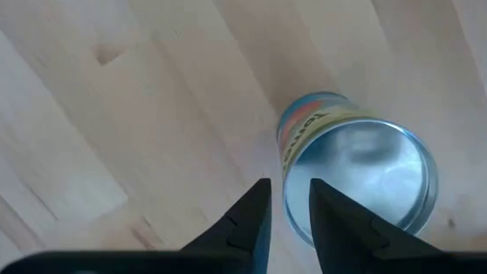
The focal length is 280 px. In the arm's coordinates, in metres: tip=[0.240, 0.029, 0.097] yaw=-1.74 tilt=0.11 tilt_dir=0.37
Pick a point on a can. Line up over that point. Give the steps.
Can: at (344, 147)
Where the gripper would land: (292, 174)
Error right in the image: about 0.023 m
Error up in the image: about 0.010 m
Image right, in the arm's axes = (cos(yaw), sin(yaw)) = (cos(-1.74), sin(-1.74)) = (-0.168, -0.986)
Image up, in the arm's axes = (-sin(yaw), cos(yaw)) = (0.986, -0.168)
Move = error right * image right + error up * image up = 0.023 * (-0.168, -0.986) + 0.010 * (0.986, -0.168) = (0.006, -0.024) m
New position = tip + move = (0.240, 0.029) + (0.006, -0.024) = (0.246, 0.005) m
Distance to move = sqrt(0.006^2 + (-0.024)^2) = 0.025 m
Lined up to begin with (within 0.02 m)? 0.025 >= 0.02, so no
